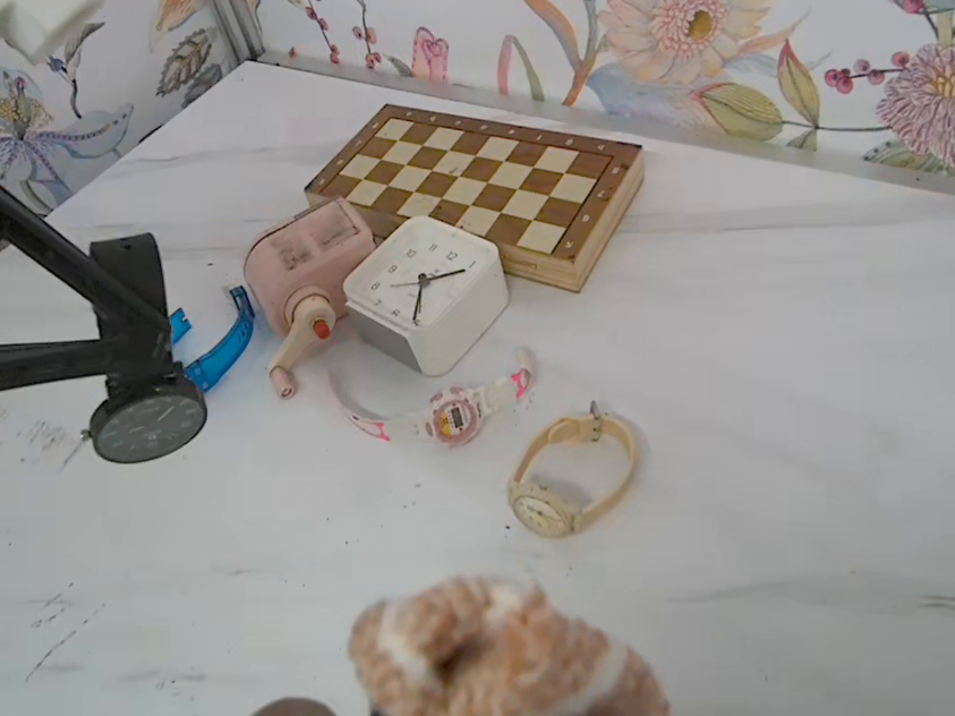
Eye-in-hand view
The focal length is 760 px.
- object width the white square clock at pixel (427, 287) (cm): 9.3
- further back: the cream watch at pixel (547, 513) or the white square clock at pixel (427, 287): white square clock
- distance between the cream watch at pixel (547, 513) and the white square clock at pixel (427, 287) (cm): 16.3
